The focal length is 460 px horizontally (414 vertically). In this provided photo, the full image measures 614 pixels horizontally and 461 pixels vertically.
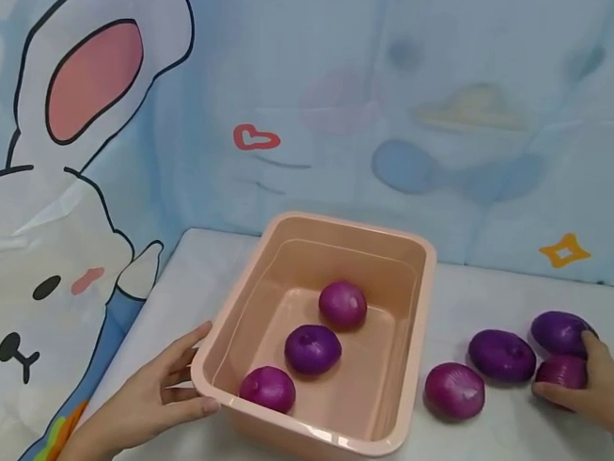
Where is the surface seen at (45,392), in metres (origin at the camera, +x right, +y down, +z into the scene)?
(-0.309, 0.215, 0.521)

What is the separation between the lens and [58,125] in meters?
0.470

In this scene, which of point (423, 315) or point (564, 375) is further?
point (564, 375)

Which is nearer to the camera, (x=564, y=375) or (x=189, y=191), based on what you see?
(x=564, y=375)

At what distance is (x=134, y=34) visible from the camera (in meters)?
0.528

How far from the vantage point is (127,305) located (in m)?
0.726

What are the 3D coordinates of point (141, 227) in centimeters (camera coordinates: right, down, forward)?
(-26.0, -0.4, 69.8)

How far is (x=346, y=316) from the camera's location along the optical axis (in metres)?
0.716

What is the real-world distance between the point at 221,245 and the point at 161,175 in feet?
0.700

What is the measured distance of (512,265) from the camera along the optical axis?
826 millimetres

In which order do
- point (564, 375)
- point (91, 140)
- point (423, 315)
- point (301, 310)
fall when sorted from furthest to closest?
1. point (301, 310)
2. point (564, 375)
3. point (423, 315)
4. point (91, 140)

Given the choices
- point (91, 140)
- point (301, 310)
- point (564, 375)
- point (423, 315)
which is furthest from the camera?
point (301, 310)

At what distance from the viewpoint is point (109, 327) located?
67.2 cm

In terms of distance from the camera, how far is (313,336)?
25.97 inches

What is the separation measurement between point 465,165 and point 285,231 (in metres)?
0.266

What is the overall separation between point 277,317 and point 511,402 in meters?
0.335

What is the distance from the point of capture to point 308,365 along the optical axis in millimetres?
660

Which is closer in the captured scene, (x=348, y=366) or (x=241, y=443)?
(x=241, y=443)

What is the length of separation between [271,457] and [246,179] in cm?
44.1

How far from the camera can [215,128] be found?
26.41 inches

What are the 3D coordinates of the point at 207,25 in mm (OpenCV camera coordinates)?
(-121, -280, 544)

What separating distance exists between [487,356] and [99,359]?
0.542 meters

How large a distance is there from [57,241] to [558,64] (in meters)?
0.589
